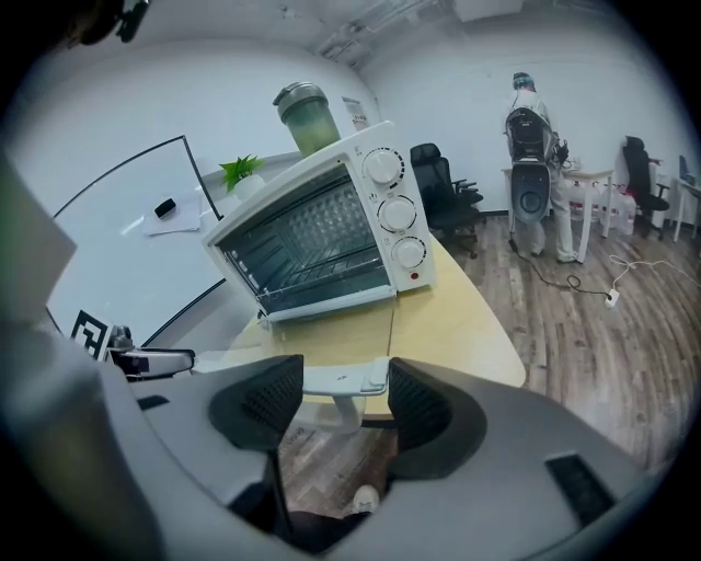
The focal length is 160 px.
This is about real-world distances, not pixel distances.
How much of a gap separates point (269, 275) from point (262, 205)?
0.800ft

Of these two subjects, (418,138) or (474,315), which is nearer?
(474,315)

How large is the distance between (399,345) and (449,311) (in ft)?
0.315

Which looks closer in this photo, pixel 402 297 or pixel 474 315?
pixel 474 315

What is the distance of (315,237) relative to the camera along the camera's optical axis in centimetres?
52.3

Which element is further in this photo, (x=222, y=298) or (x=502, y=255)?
(x=502, y=255)

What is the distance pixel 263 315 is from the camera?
0.385 meters

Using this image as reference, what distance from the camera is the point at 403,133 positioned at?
2.196 metres

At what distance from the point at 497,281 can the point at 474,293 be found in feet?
4.555

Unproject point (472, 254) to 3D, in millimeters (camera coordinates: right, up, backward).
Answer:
(1304, 211, -1518)

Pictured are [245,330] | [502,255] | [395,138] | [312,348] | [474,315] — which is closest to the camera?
[395,138]

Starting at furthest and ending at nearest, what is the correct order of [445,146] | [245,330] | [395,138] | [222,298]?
[445,146] > [222,298] > [245,330] > [395,138]

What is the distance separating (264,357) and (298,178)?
35.4 centimetres

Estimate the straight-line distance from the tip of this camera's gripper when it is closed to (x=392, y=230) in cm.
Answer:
18.2

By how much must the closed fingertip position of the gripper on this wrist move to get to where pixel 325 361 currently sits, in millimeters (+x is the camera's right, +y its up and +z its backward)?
(-33, -90, -146)

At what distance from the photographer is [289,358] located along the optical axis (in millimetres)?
87

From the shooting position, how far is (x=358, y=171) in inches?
7.68

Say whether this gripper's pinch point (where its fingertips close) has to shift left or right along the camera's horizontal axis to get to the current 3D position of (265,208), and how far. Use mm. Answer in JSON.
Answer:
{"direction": "left", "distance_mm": 137}

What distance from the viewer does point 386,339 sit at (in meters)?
0.244

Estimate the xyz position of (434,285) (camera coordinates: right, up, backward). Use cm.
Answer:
(16.0, -2.1, -29.5)

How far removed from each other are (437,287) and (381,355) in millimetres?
162

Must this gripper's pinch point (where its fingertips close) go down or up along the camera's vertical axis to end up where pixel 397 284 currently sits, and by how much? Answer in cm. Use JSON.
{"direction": "up", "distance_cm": 3.6}

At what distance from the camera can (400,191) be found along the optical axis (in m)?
0.200

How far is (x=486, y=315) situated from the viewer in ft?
0.643

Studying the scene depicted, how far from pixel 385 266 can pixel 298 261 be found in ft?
1.283

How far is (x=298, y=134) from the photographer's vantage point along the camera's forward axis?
0.725ft

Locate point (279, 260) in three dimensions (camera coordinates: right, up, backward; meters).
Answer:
(-0.222, 0.045, -0.496)
